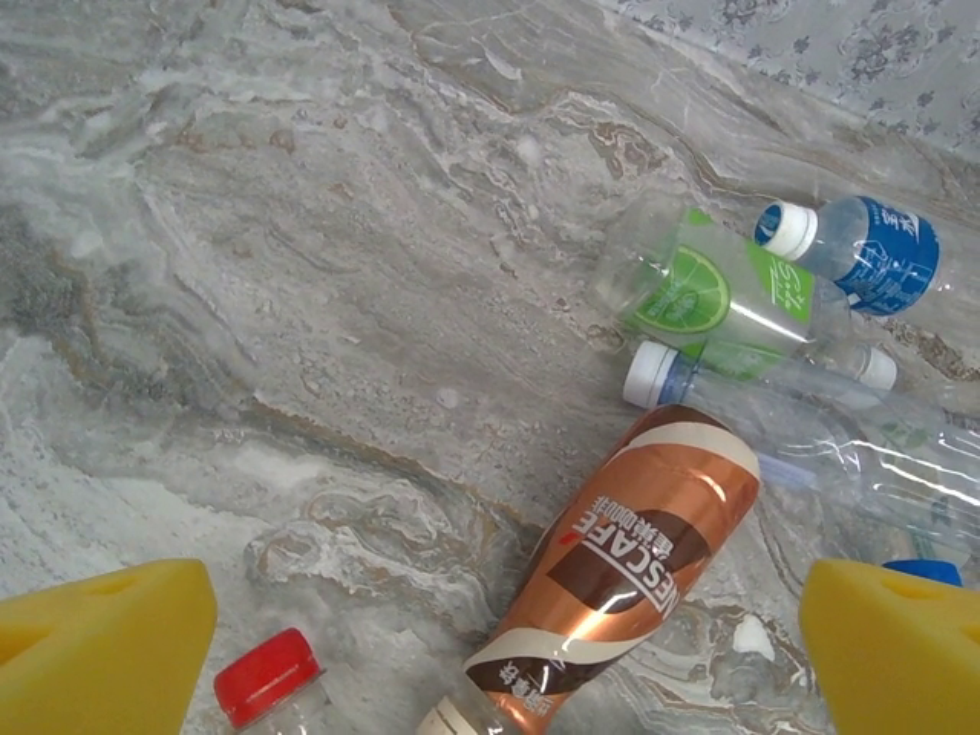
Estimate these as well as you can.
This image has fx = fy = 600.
Question: If a line-scan sensor read this frame column by column starting from the right edge, which would it capture first, the copper-coloured bottle located at x=628, y=559 or the red-capped bottle located at x=264, y=677?
Answer: the copper-coloured bottle

Question: A mislabeled point sits on the copper-coloured bottle located at x=628, y=559 although it was supposed to mark the red-capped bottle located at x=264, y=677. Is the mistake an offset to the right or left?
Answer: right

Question: If I pad the canvas so the green-label bottle located at x=720, y=293 ends up centred, which side needs no padding, left or right?
Answer: left

Question: Stitching this image onto the right end of a panorama, would the green-label bottle located at x=720, y=293 sit nearer the stitch line than the far edge?
Answer: no

